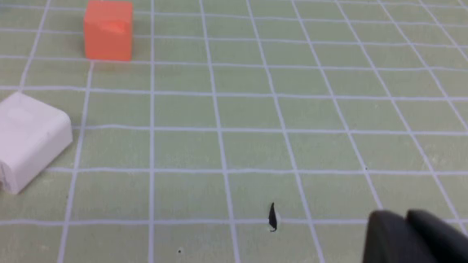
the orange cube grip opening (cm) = 4
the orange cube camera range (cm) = 39
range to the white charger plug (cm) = 29
